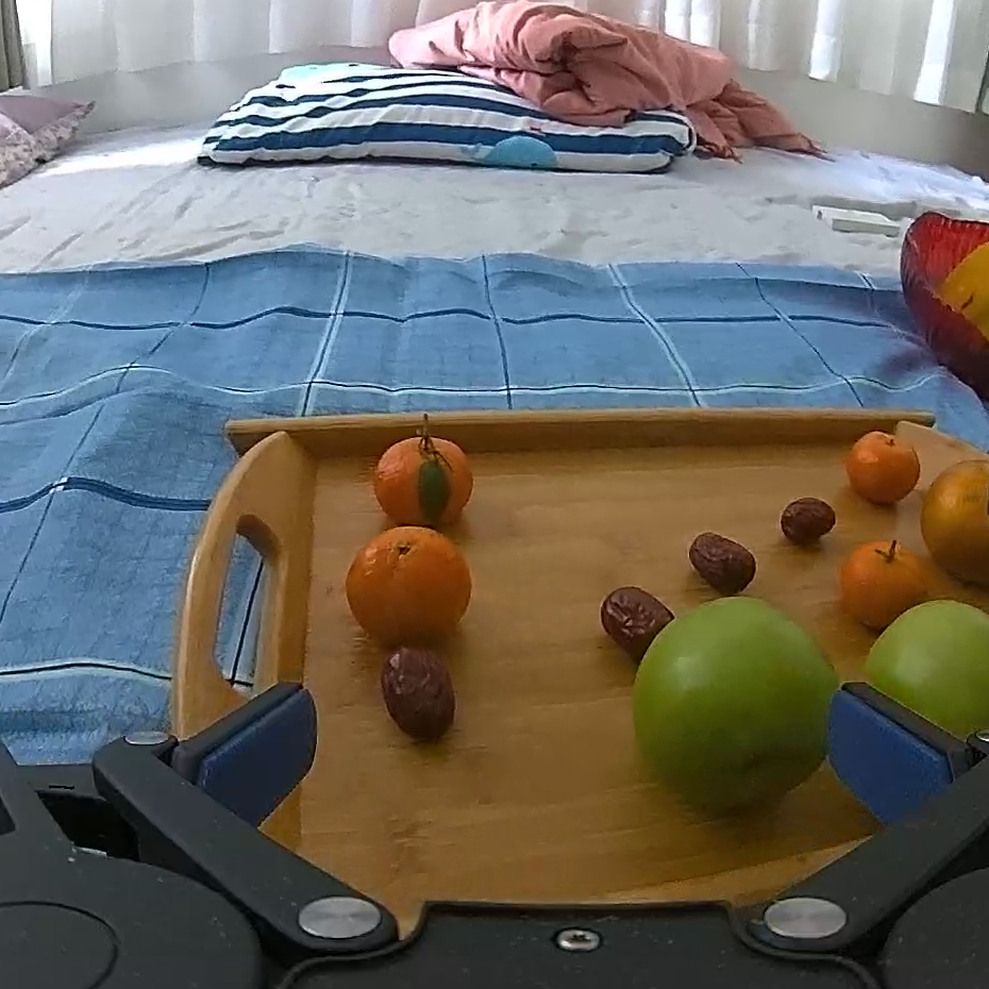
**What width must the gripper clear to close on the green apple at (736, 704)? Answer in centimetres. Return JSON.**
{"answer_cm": 5.8}

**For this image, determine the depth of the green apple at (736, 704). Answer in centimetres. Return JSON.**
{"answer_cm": 19.8}

